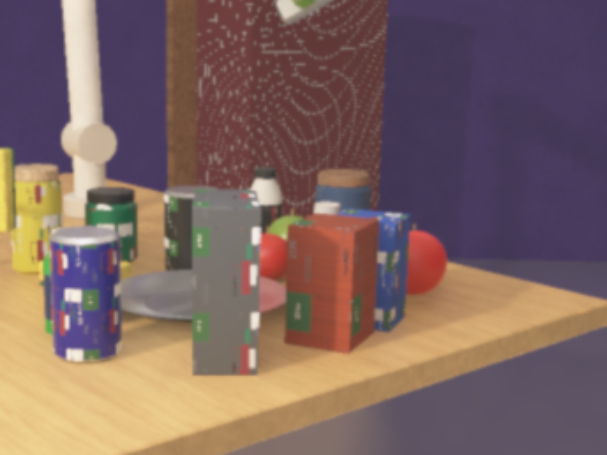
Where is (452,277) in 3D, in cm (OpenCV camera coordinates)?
(19.6, 6.7, 126.9)

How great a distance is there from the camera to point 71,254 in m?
0.874

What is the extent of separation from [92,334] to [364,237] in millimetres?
281

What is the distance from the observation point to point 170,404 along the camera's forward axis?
2.648 feet

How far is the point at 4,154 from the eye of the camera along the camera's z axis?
3.357 feet

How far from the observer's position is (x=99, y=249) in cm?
87.9

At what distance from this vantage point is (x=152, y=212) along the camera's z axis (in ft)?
5.448

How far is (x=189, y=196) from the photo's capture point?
47.23 inches

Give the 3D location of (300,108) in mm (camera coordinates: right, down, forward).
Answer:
(-9, -349, 2838)

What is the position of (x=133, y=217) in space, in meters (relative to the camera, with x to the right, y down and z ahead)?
(-0.229, -0.013, 1.284)

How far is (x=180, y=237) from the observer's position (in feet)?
3.972

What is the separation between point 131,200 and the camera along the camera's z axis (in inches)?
50.43

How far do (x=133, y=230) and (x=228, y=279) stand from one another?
0.456m

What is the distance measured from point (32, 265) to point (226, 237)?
45.1 cm

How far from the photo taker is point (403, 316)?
3.519ft
